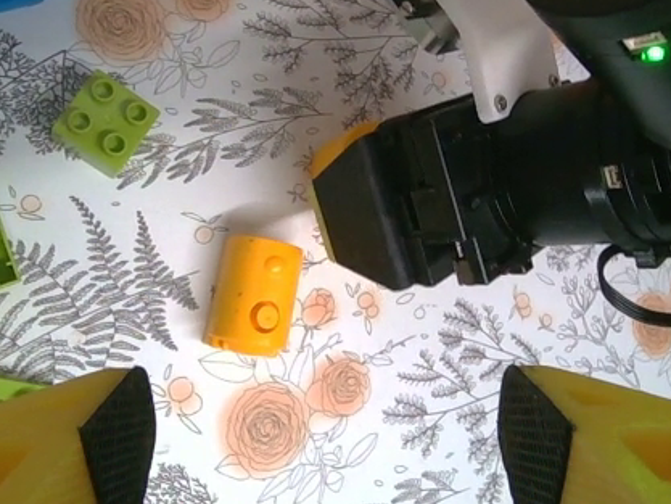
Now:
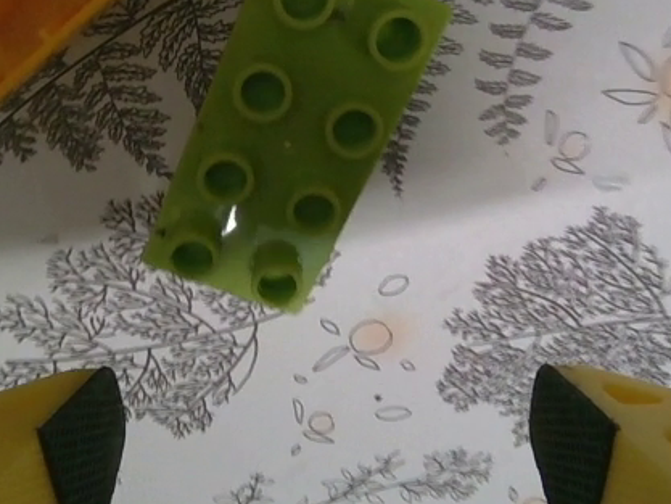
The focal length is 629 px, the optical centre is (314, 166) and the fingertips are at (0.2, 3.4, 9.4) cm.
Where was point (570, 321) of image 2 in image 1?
out of view
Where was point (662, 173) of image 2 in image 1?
[186, 438]
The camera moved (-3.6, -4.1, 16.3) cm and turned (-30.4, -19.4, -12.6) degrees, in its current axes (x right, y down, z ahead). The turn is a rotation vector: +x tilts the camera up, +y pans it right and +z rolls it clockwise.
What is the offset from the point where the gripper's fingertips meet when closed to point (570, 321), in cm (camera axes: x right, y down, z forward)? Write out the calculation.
In image 1: out of view, so can't triangulate
Depth ~ 13.8 cm
Right of the camera = (x - centre x) * depth / focal length = (570 - 314) * 13.8 / 629 = 5.6 cm
Down from the camera = (y - centre y) * depth / focal length = (321 - 166) * 13.8 / 629 = 3.4 cm
From the fingertips = (right, down, depth) - fingertips = (5.6, 3.4, 13.8) - (0.2, 3.4, 9.4) = (5.4, 0.0, 4.4) cm
If I closed now, would that point be between the fingertips? no
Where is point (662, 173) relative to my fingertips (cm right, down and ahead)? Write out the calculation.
In image 1: (186, 438)
Lens distortion: small
Without the rotation = (186, 438) rotated by (30.4, 19.4, 12.6) degrees = (390, 78)
Parallax in x = 390 - 662 = -272 px
Pixels from centre = 390 - 314 = 76 px
Depth = (focal length * move right - pixels from centre * move ahead) / parallax = (629 * (-3.6) - 76 * 16.3) / (-272) = (-2264.4 - 1238.8) / (-272) = -3503.2 / (-272) = 12.9 cm
Right of the camera = (x - centre x) * depth / focal length = (662 - 314) * 12.9 / 629 = 7.1 cm
Down from the camera = (y - centre y) * depth / focal length = (173 - 166) * 12.9 / 629 = 0.1 cm
From the fingertips = (right, down, depth) - fingertips = (7.1, 0.1, 12.9) - (0.2, 3.4, 9.4) = (6.9, -3.3, 3.5) cm
If I closed now, would that point be between the fingertips? no
